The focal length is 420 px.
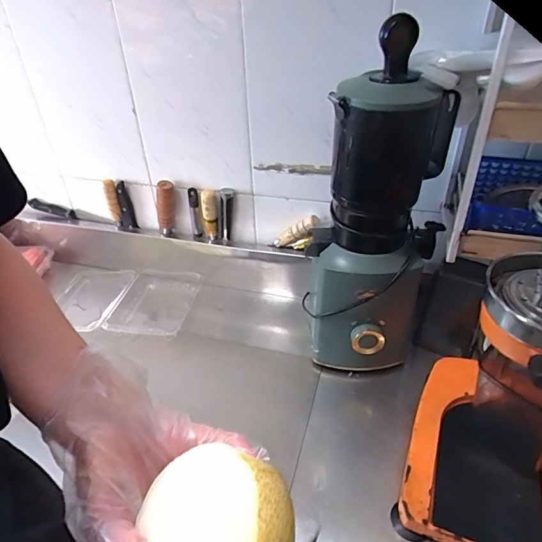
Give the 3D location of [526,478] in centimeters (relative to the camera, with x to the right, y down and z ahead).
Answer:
(29.1, 23.6, 47.4)

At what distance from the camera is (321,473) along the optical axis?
529 millimetres

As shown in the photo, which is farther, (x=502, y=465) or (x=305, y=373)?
(x=305, y=373)

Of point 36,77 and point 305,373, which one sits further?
point 36,77

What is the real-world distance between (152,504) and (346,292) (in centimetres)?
37.8

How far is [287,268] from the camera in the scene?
0.758m

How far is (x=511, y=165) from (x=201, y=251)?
0.520 metres

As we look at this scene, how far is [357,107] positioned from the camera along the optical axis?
0.449m

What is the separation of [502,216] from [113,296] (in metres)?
0.681

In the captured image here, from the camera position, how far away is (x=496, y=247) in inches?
19.78

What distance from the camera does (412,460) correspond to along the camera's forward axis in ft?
1.611

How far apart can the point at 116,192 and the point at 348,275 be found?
501 mm

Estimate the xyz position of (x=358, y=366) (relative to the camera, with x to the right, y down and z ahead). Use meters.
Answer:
(0.131, 0.144, 0.627)

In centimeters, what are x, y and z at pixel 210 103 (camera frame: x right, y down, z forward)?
(-10.0, -27.7, 69.1)

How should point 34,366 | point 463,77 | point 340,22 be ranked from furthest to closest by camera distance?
point 340,22 → point 463,77 → point 34,366

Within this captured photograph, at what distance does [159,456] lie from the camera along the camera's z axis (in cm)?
28.3

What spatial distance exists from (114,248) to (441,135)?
0.656 meters

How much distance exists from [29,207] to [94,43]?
0.383 m

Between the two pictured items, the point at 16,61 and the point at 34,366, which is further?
the point at 16,61

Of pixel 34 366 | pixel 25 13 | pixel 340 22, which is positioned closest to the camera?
pixel 34 366

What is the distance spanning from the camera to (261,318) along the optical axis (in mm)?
808

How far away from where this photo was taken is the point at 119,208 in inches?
32.31

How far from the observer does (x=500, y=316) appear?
0.388 m
